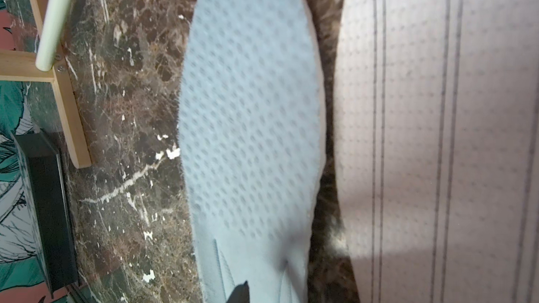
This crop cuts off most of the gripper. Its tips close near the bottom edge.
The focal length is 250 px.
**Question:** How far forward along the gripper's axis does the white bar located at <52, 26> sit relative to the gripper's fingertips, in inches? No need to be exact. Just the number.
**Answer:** 7

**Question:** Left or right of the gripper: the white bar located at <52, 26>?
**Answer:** left

